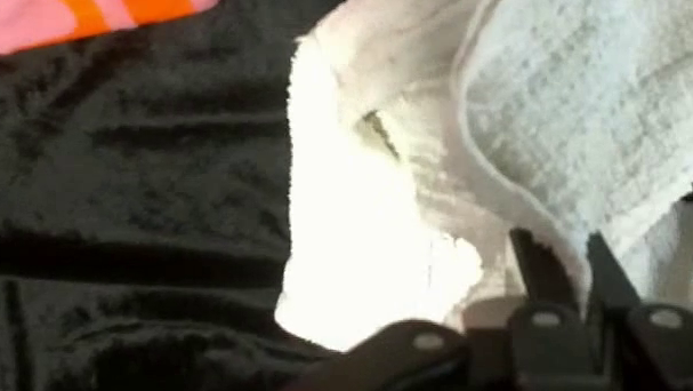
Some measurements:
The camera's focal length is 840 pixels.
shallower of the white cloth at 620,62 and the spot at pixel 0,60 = The white cloth at 620,62
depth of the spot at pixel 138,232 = 15.0 in
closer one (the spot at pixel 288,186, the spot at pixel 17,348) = The spot at pixel 288,186
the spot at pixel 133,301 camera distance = 15.7 in
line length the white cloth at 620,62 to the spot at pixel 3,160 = 10.9 in
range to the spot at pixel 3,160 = 14.3 in
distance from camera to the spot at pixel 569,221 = 6.5 in
